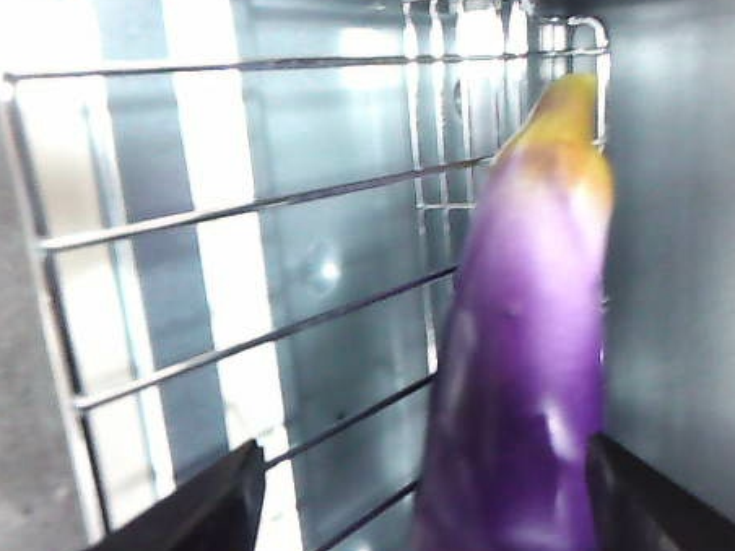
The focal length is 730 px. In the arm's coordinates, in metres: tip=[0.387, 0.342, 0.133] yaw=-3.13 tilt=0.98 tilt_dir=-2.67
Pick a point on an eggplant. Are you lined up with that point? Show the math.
Eggplant: at (517, 433)
Spot straight below the gripper: (147, 409)
Offset right in the picture ≈ 0.012 m
Offset up in the picture ≈ 0.004 m
Picture right, in the arm's axes = (cos(yaw), sin(yaw)) = (cos(-3.13), sin(-3.13)) = (-1.000, -0.012)
Picture up, in the arm's axes = (-sin(yaw), cos(yaw)) = (0.012, -1.000)
Move = offset right · picture right + offset up · picture up = 0.012 · (-1.000, -0.012) + 0.004 · (0.012, -1.000) = (-0.012, -0.004) m
Goal = tip + move = (0.387, 0.342) + (-0.012, -0.004) = (0.375, 0.338) m
Distance to move = √((-0.012)² + (-0.004)²) = 0.013 m
Lined up (within 0.02 m)? 0.013 < 0.02, so yes
